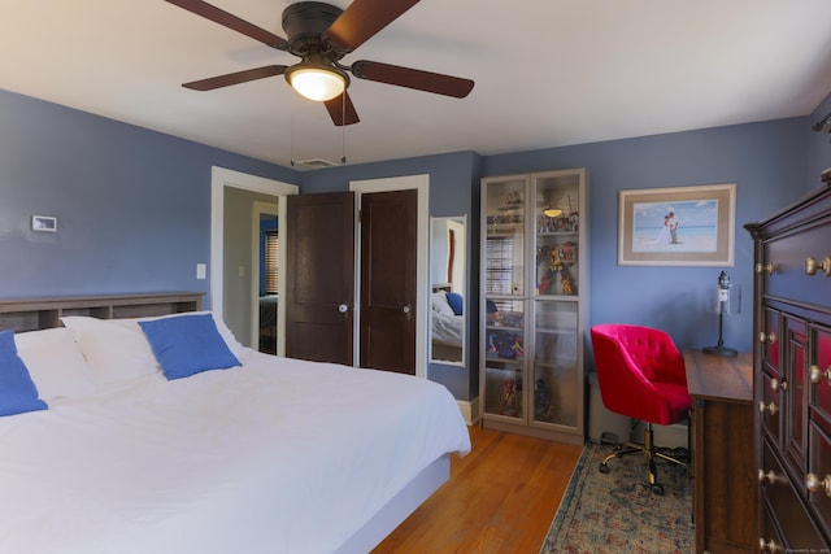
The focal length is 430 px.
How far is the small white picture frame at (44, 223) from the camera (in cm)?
268.8
